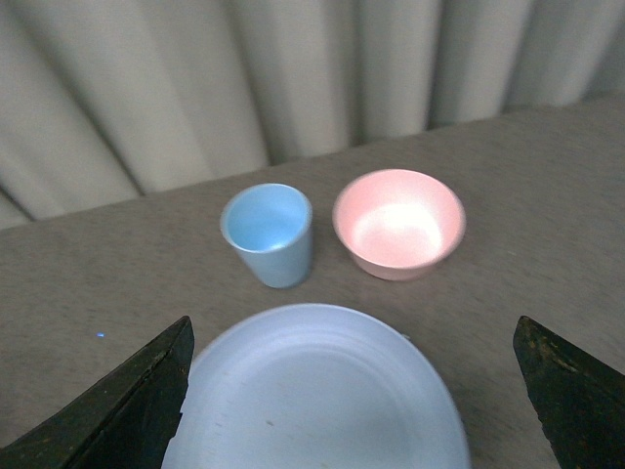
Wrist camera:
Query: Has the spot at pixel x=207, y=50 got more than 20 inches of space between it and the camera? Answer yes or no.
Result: No
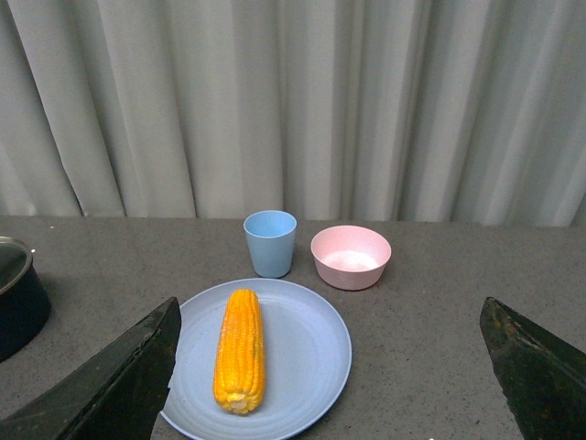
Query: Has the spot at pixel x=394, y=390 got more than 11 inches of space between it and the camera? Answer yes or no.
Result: Yes
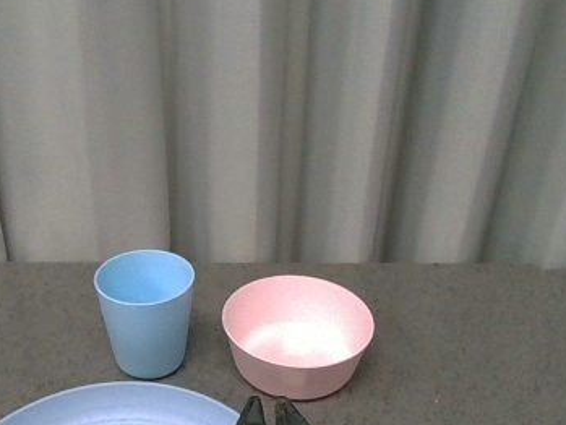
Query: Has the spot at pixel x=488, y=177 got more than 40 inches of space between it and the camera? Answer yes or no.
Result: No
